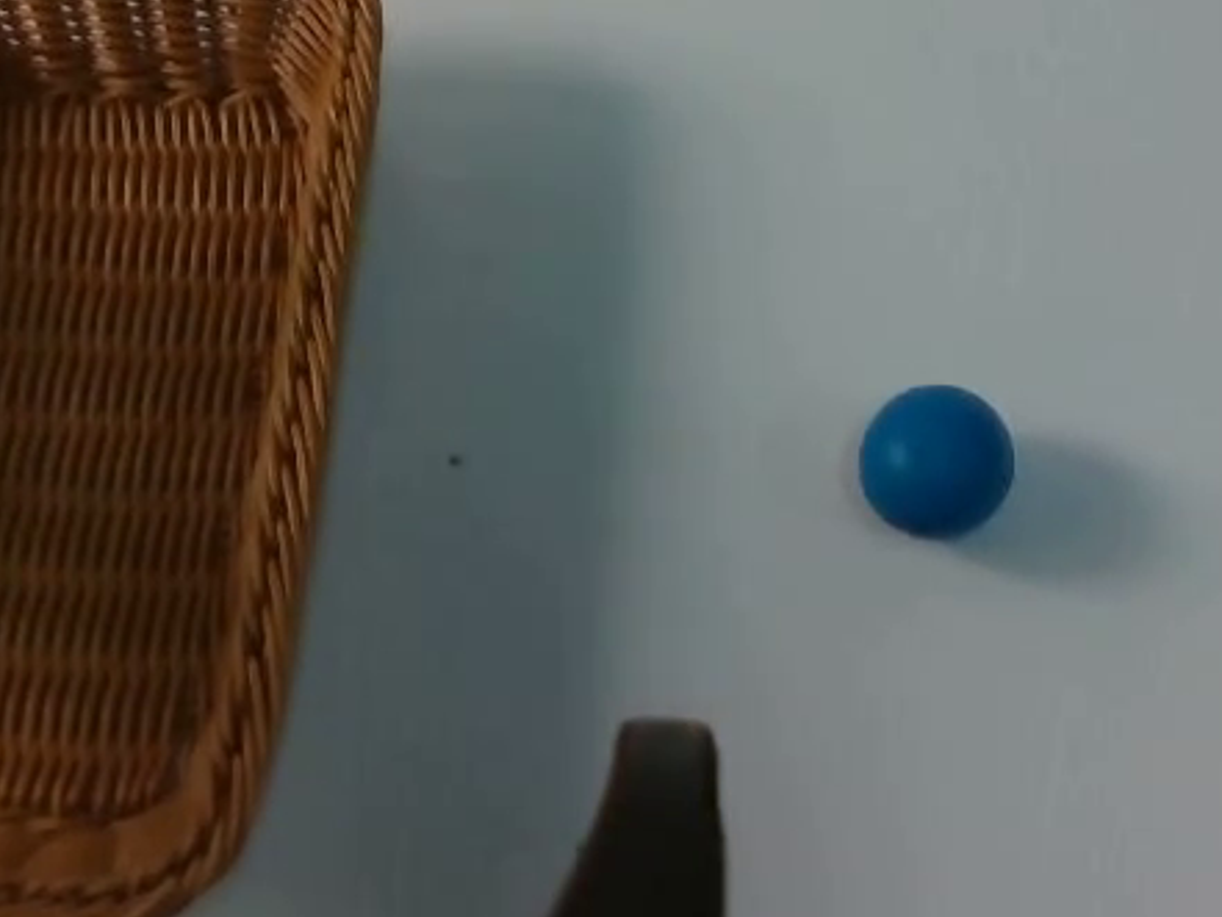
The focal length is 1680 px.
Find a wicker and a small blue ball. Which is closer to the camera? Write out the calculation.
Wicker: at (40, 148), depth ≈ 56.1 cm
Small blue ball: at (935, 458), depth ≈ 46.7 cm
Compare the depths: 46.7 < 56.1
Answer: small blue ball
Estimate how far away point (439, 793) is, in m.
0.476
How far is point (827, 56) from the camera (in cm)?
57.1
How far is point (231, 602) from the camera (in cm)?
44.7
